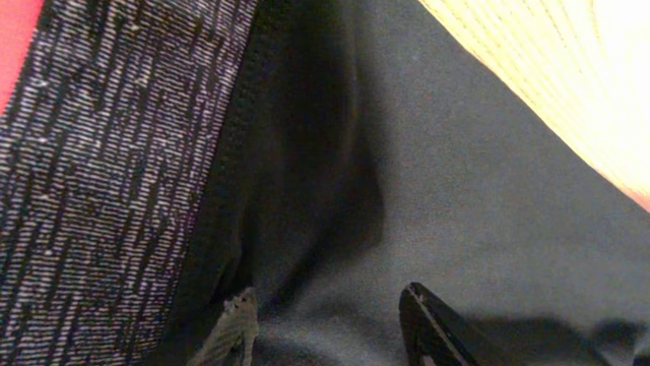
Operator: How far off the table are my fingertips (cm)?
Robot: The tips are 1.6cm up.
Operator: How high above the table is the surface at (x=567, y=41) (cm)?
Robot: It's 0.0cm up.
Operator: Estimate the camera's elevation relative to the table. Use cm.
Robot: The camera is at 9.2cm.
